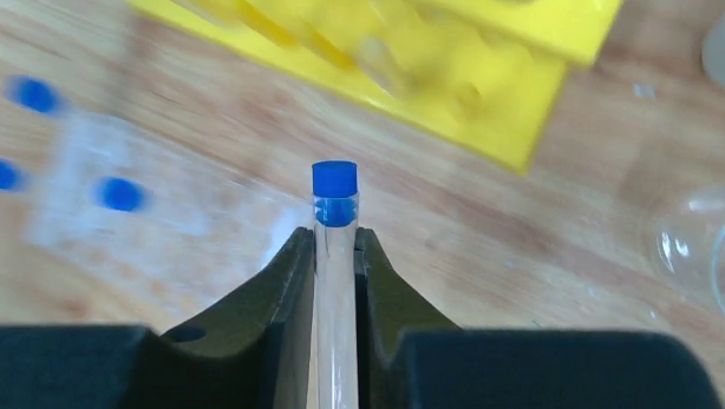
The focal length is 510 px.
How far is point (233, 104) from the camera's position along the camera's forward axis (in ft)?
0.906

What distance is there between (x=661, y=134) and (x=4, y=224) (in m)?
0.372

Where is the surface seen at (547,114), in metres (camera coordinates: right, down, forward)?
(0.085, -0.041, 0.233)

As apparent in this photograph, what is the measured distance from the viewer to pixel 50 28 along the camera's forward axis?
29.6cm

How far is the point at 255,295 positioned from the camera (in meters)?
0.094

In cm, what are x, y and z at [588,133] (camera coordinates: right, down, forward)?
(10.8, -3.4, 24.2)

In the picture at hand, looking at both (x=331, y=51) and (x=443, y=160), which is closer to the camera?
(x=331, y=51)

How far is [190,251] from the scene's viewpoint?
28.4 centimetres

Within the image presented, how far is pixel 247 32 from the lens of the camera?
0.842 feet

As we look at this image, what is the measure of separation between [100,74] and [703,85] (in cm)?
31.7

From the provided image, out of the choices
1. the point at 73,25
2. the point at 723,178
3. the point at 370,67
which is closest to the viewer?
the point at 370,67

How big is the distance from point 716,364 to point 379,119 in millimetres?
195

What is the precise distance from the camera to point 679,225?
23.7 cm

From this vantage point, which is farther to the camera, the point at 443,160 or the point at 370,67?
the point at 443,160

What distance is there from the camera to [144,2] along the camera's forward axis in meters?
0.267

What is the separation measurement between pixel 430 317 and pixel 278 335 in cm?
2.5

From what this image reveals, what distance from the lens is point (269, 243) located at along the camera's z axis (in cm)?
27.4

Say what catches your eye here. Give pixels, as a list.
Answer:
- clear blue-capped tube (334,192)
